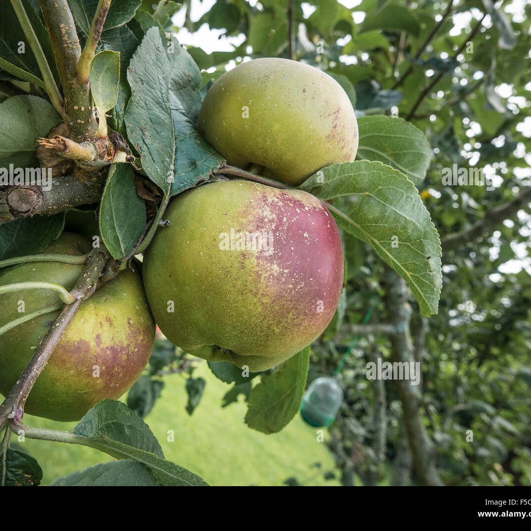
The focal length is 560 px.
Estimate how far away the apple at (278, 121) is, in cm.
23.5
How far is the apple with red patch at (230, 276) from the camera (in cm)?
21.5
